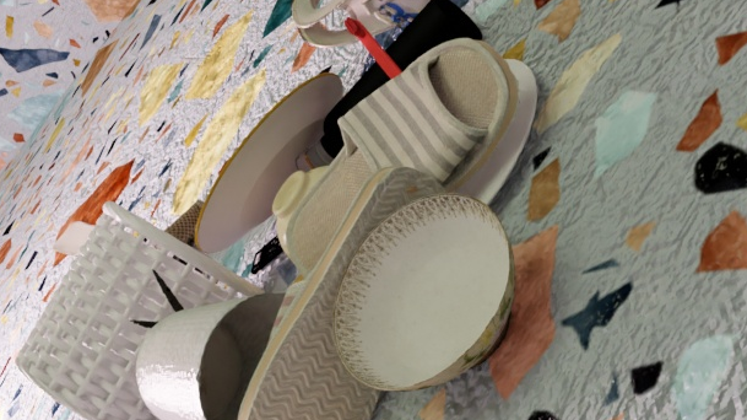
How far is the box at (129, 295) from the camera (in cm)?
133.3
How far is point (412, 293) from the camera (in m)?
0.739
